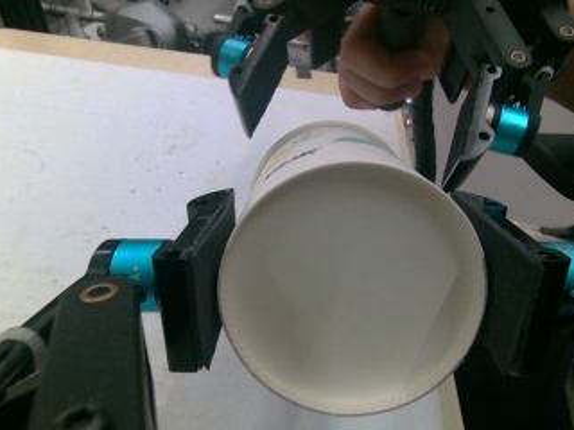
Comparing the surface at [431, 411] with the surface at [189, 362], the object at greater depth is the surface at [431, 411].
Measured in 3D, the distance from the surface at [571, 190] to the surface at [86, 314] is 36.7 cm.
Measured from the camera, the surface at [571, 190] is 31.1 cm away.
The real-world distance between the surface at [139, 104] and the surface at [431, 411] is approximately 38.6 cm.
The distance separating the surface at [488, 40] and the surface at [189, 362] is roughly 14.0 cm.
The camera depth at the surface at [488, 40] is 13.3 cm.
The camera sees the surface at [139, 104] at a depth of 41.8 cm.
